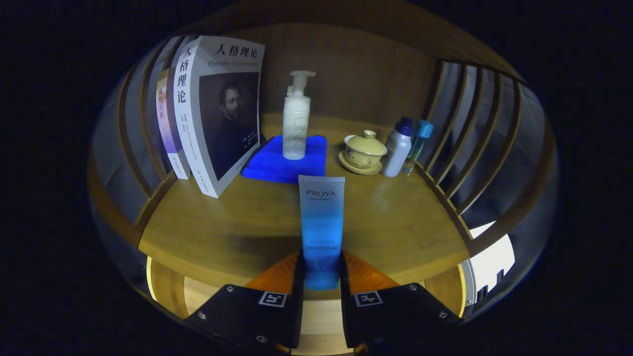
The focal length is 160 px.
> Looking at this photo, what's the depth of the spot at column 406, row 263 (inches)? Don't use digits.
Six inches
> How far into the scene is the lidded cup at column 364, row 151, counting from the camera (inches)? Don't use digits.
Ten inches
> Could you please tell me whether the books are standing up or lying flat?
Standing upright
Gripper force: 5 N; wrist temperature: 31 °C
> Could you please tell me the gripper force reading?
5 N
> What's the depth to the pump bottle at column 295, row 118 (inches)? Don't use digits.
Nine inches
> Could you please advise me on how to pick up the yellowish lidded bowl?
Keep it level and lift it gently from beneath so that the lid doesn't slide off.
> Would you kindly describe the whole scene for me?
A gripper with black and orange fingers is at a wooden surface with slatted sides, with a blue tube between its fingers. Behind it are books on the left, a white pump bottle on a blue cloth in the middle, and a yellowish lidded bowl with a couple of bottles on the right.
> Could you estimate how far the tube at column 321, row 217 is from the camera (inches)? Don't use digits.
Five inches
